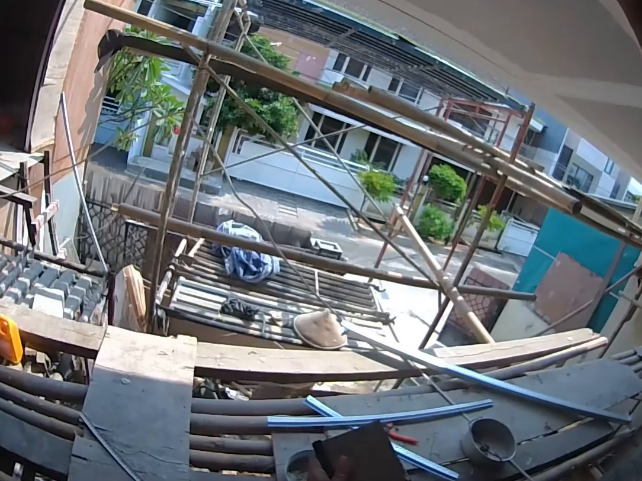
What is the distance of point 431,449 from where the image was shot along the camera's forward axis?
3.316 ft

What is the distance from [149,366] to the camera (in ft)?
3.50

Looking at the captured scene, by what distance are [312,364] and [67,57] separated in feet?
10.62

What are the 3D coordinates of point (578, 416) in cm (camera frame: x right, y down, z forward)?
(114.1, 87.3, 123.9)

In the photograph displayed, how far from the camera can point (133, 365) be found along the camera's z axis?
104.0 cm

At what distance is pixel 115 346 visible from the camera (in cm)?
106.1

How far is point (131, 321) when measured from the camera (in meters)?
3.36

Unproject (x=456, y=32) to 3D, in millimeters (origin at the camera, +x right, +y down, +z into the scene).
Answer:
(451, -730, 1058)

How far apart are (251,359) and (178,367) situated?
0.925 feet

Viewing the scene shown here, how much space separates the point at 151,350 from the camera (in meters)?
1.13

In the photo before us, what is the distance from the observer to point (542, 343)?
1767 millimetres

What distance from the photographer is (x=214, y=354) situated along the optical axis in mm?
1220

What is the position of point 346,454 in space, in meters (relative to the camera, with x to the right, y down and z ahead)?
(0.023, 0.302, 0.451)

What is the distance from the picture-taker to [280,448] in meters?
0.92
